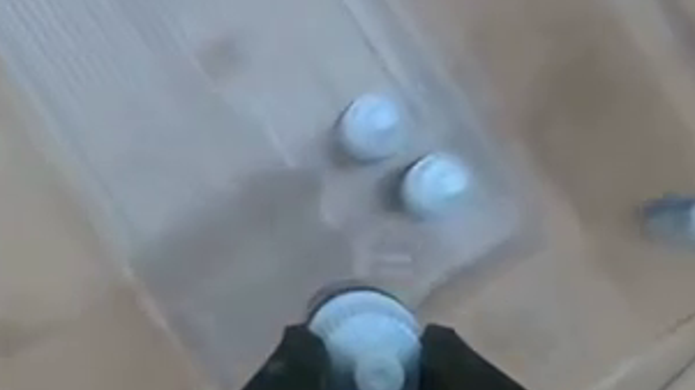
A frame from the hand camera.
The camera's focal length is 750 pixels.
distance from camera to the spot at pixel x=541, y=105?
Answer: 25.4 centimeters
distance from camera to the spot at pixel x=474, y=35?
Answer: 25.3 centimeters
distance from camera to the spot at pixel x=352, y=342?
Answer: 9.7 centimeters
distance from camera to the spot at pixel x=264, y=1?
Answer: 24.6 centimeters
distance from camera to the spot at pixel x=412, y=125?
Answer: 24.9 centimeters
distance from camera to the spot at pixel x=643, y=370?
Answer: 25.3 centimeters
